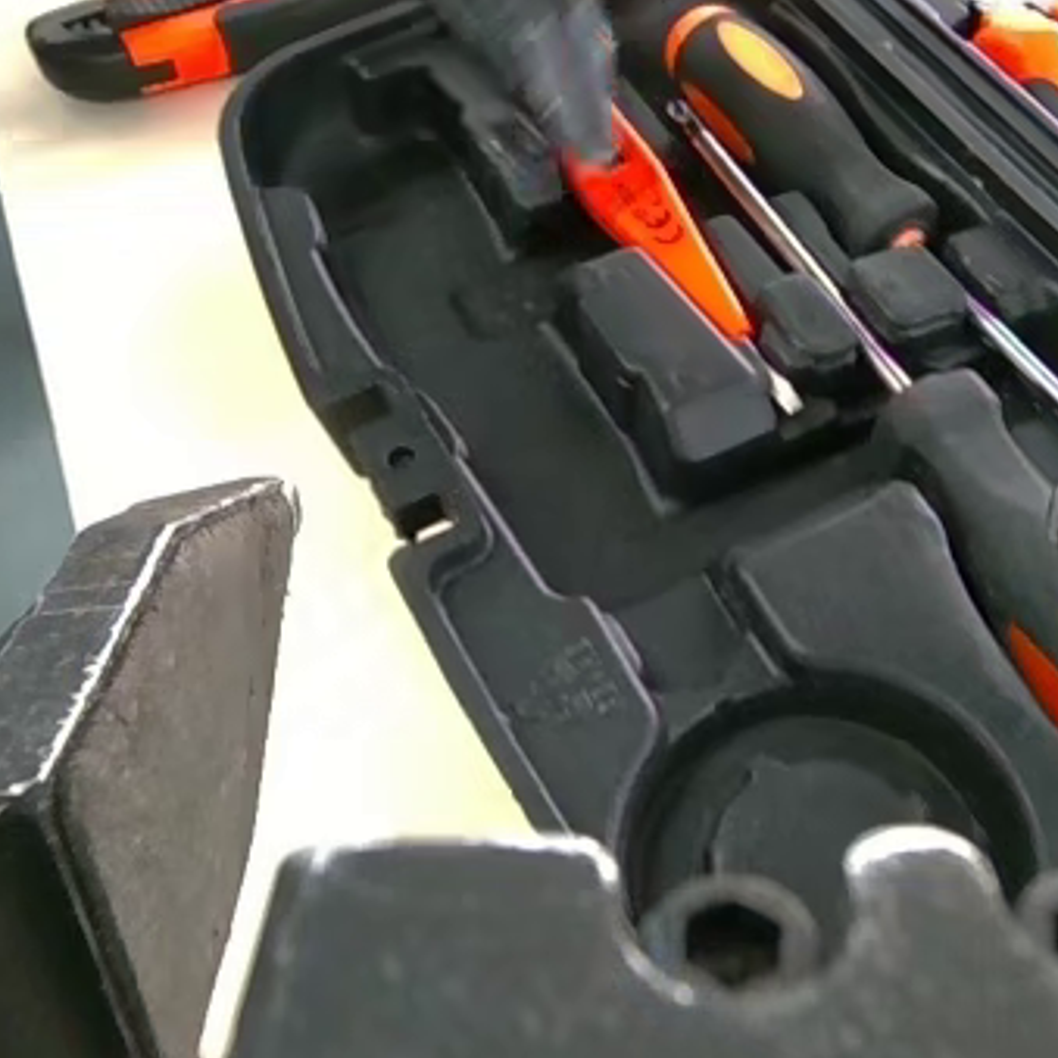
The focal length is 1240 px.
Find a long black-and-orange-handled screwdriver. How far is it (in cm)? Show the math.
Location: (769, 107)
Edges: (741, 160), (820, 81)
Span in pixels = √((820 - 741)² + (160 - 81)²) = 112 px
Physical span ≈ 2.3 cm
Depth = focal length · physical span / span in pixels = 1240 · 2.3 / 112 = 25.5 cm
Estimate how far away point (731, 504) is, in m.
0.212
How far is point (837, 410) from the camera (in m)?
0.218
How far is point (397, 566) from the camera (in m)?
0.190
